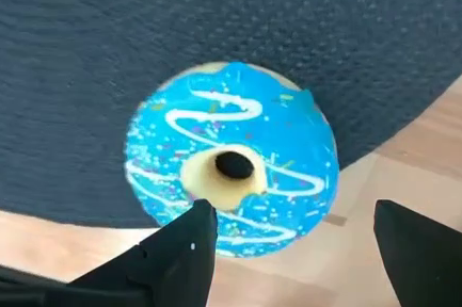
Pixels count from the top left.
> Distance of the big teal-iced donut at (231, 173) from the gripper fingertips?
approx. 0.039 meters
